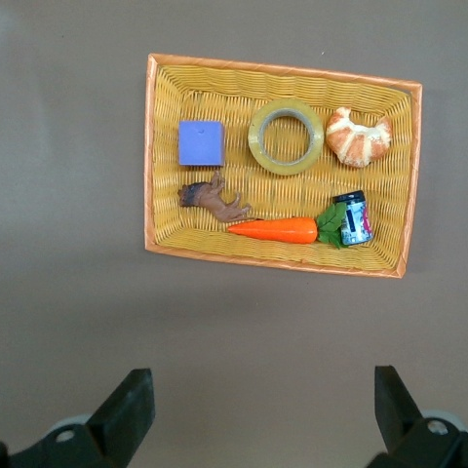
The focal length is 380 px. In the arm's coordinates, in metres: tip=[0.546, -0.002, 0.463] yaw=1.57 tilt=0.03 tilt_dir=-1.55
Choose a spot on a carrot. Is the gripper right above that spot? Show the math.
Carrot: at (291, 229)
Spot straight below the gripper: (288, 241)
Error right in the image: about 0.005 m
Error up in the image: about 0.019 m
Image right, in the arm's axes = (cos(yaw), sin(yaw)) = (cos(1.57), sin(1.57)) = (0.001, 1.000)
Image up, in the arm's axes = (-sin(yaw), cos(yaw)) = (-1.000, 0.001)
Move = error right * image right + error up * image up = 0.005 * (0.001, 1.000) + 0.019 * (-1.000, 0.001) = (-0.019, 0.005) m
Goal = tip + move = (0.546, -0.002) + (-0.019, 0.005) = (0.527, 0.003) m
Length of the move = sqrt((-0.019)^2 + 0.005^2) = 0.01965 m
Lined up (within 0.02 m)? 0.01965 < 0.02, so yes
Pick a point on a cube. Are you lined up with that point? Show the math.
Cube: at (202, 136)
Spot straight below the gripper: (288, 241)
Error right in the image: about -0.120 m
Error up in the image: about 0.157 m
Image right, in the arm's axes = (cos(yaw), sin(yaw)) = (cos(1.57), sin(1.57)) = (0.001, 1.000)
Image up, in the arm's axes = (-sin(yaw), cos(yaw)) = (-1.000, 0.001)
Move = error right * image right + error up * image up = -0.120 * (0.001, 1.000) + 0.157 * (-1.000, 0.001) = (-0.157, -0.120) m
Goal = tip + move = (0.546, -0.002) + (-0.157, -0.120) = (0.389, -0.122) m
Length of the move = sqrt((-0.157)^2 + (-0.120)^2) = 0.198 m
Lined up (within 0.02 m)? 0.198 >= 0.02, so no
